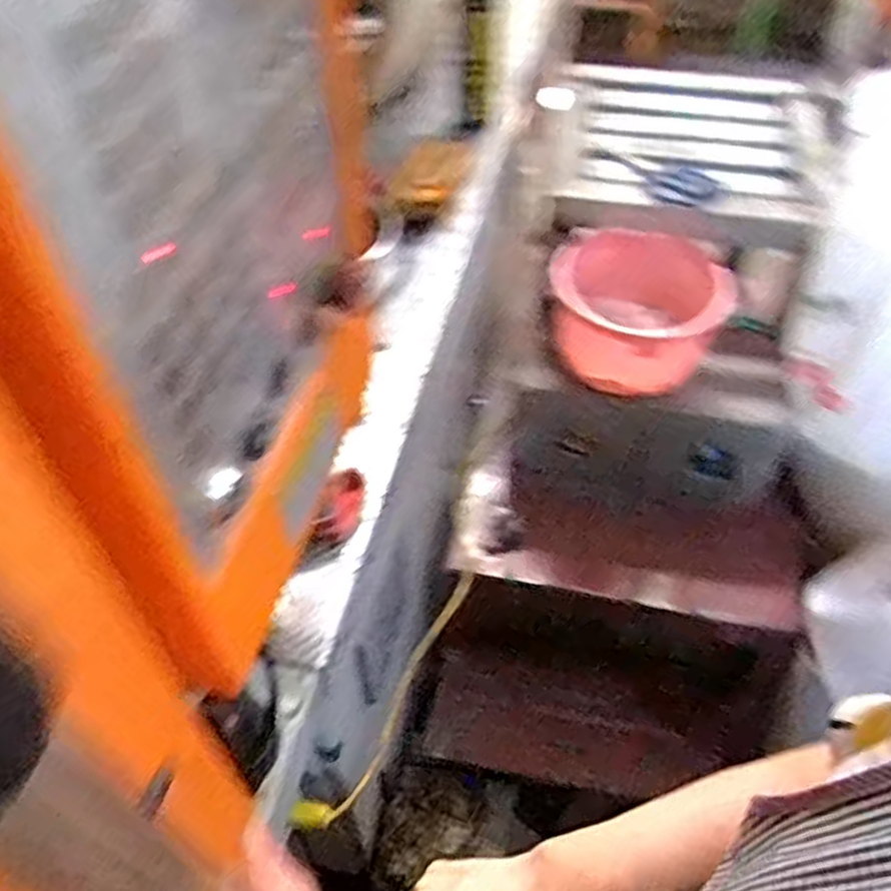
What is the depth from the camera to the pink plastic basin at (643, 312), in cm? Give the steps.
Edges: (551, 309), (736, 309)
Real size across the line of sight ≈ 26.3 cm
Apparent size = 736 - 551 = 185 px
Focal length ≈ 790 px
Distance = focal length · real size / apparent size = 790 · 26.3 / 185 = 112.3 cm
